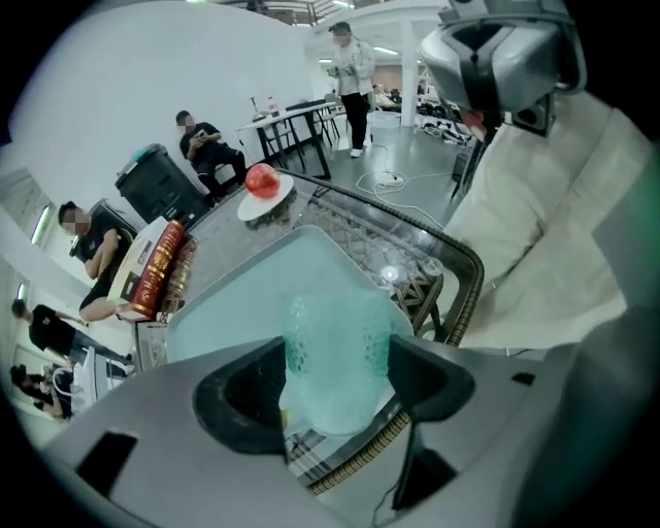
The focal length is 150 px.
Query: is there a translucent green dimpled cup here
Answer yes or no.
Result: yes
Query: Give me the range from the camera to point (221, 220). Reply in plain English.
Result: 36.5 cm.
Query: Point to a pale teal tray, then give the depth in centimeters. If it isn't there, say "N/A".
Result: (248, 300), 21.9 cm
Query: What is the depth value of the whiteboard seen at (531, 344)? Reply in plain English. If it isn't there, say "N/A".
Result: N/A
